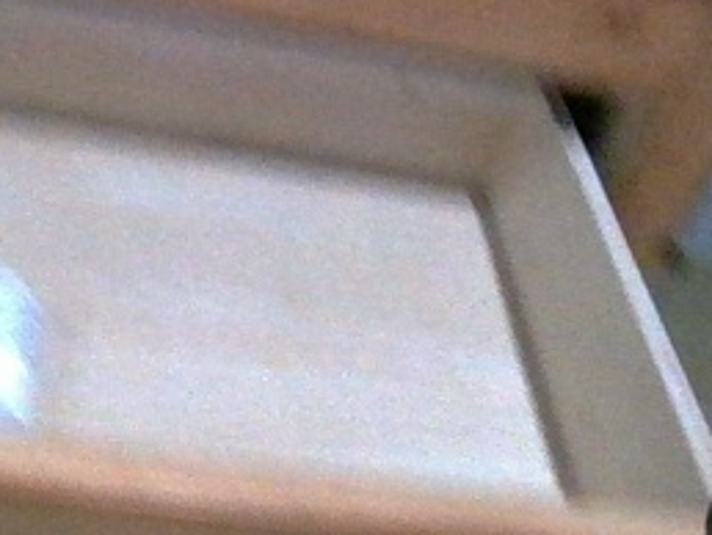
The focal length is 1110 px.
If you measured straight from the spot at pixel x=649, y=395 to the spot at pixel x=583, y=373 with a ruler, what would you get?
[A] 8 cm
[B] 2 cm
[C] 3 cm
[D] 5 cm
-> D
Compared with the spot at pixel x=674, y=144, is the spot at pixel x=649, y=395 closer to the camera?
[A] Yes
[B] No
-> A
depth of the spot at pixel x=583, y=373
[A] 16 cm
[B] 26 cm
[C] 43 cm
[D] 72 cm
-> C
